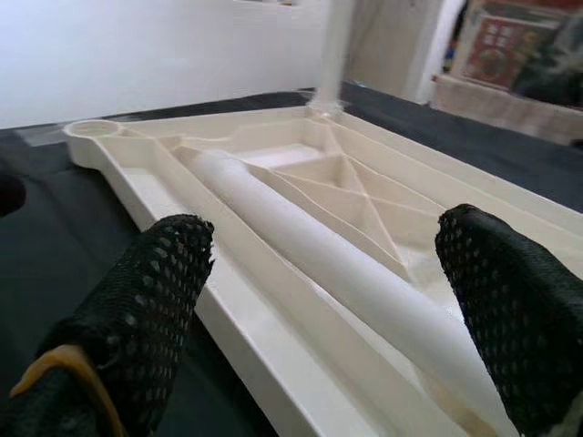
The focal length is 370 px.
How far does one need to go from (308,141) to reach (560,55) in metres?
0.777

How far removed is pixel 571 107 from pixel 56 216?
1036 millimetres

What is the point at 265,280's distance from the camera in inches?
7.84

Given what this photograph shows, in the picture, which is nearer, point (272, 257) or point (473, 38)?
point (272, 257)

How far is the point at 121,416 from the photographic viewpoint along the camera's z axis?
0.057 m

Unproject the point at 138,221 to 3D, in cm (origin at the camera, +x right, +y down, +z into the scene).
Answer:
(-10.3, 0.5, 24.7)

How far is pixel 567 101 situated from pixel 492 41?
0.230 meters

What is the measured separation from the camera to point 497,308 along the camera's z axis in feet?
0.238

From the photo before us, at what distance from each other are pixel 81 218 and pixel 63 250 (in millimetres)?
34

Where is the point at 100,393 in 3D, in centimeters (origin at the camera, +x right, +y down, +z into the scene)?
(-2.8, 2.6, 5.4)

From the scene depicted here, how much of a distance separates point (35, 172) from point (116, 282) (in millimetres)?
311

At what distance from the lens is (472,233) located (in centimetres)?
8.2

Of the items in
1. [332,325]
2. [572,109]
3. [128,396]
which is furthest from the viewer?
[572,109]

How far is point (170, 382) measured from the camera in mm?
70

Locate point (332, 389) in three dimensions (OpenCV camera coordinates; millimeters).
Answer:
(17, 74, 154)

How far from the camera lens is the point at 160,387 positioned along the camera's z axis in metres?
0.066

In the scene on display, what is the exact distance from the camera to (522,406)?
0.065 meters

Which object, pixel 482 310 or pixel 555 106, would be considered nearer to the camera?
pixel 482 310

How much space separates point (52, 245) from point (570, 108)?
3.424 feet

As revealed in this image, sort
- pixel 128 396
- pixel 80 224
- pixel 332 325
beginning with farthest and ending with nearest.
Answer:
pixel 80 224 → pixel 332 325 → pixel 128 396

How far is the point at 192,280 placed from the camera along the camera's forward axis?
8.4 centimetres

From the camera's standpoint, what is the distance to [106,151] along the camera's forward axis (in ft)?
0.902

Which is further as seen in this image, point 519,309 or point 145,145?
point 145,145
